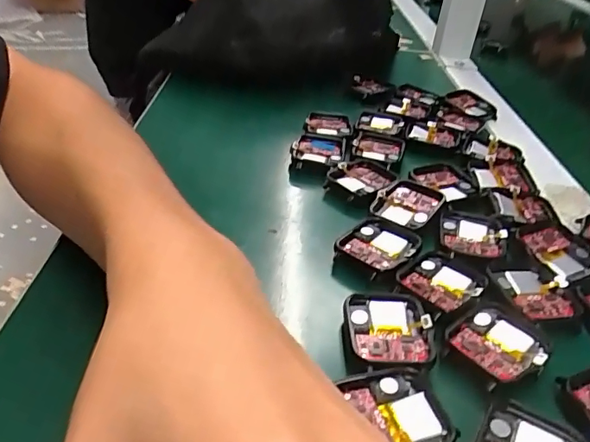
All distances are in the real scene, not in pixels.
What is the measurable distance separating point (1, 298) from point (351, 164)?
1.211 m

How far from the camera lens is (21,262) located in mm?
1399

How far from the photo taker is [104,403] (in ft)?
0.411

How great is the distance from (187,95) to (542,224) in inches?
13.98

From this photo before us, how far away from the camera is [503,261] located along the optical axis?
27.3 cm

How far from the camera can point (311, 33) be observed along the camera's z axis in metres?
0.470

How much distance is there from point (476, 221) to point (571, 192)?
108 millimetres

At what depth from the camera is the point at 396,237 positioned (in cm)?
28.7

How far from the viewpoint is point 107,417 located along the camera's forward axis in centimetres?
12.4

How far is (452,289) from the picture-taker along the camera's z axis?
10.07 inches

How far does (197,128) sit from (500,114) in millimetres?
286

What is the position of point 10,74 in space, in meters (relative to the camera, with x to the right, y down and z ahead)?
(-0.178, -0.092, 0.320)

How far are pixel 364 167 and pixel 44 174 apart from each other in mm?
198

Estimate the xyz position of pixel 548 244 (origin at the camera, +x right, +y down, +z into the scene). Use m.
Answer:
(0.144, 0.013, 0.290)

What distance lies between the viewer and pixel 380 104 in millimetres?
454

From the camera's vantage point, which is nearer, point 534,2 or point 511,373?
point 511,373

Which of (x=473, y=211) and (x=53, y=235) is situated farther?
(x=53, y=235)

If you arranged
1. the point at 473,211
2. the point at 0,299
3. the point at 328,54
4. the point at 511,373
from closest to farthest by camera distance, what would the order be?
the point at 511,373 < the point at 473,211 < the point at 328,54 < the point at 0,299

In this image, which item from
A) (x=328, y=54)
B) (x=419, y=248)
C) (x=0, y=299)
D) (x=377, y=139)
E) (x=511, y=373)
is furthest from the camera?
(x=0, y=299)

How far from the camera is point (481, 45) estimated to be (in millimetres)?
702

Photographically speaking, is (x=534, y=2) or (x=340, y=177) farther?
(x=534, y=2)

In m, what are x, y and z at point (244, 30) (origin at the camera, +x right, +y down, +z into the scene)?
(-0.047, -0.177, 0.476)

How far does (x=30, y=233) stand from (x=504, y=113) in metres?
1.428
